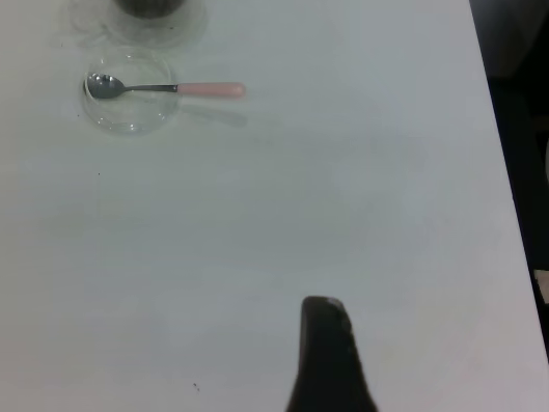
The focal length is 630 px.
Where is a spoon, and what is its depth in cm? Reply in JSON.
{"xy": [103, 85], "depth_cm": 55.6}
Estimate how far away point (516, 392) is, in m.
0.44
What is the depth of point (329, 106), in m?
0.56
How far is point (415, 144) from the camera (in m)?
0.54
